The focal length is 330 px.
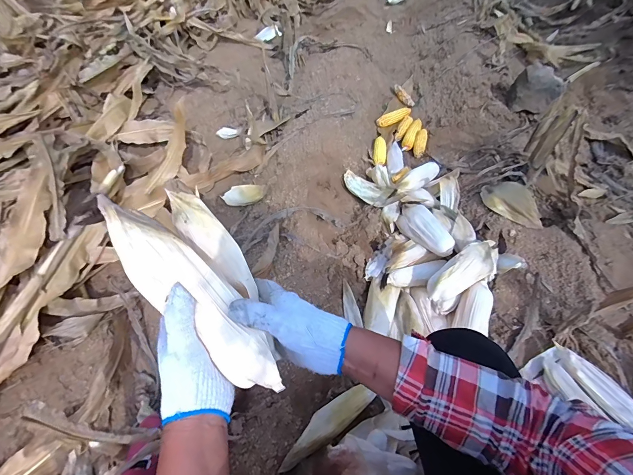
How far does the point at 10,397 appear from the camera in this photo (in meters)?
0.729

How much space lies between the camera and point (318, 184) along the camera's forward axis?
3.479ft

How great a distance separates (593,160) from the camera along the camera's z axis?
1187mm

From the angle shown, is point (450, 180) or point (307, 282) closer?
point (307, 282)

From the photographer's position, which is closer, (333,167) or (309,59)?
(333,167)

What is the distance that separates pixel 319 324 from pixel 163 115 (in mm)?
1310

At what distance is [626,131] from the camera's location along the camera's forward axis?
4.066 ft

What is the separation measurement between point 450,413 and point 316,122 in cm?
108.7

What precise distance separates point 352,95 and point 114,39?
3.183 ft

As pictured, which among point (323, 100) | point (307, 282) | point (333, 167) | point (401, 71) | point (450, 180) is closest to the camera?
point (307, 282)

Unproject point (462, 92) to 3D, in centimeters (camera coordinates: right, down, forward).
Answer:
(60.8, -60.1, 135.5)

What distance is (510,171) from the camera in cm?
101.4

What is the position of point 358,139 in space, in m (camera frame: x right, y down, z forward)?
(0.161, -0.379, 1.255)

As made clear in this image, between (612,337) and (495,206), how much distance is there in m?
0.418

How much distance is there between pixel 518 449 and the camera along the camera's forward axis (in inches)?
11.55

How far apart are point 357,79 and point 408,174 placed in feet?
1.985

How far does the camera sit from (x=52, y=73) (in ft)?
3.551

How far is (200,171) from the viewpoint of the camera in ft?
3.668

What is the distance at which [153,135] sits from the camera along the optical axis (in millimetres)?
1131

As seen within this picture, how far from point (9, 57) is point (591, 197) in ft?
7.161

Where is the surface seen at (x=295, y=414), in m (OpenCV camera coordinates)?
(-0.043, 0.359, 0.661)

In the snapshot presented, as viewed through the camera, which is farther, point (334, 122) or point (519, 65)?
point (519, 65)

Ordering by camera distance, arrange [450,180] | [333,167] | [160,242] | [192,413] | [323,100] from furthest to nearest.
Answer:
[323,100] > [333,167] > [450,180] > [160,242] > [192,413]
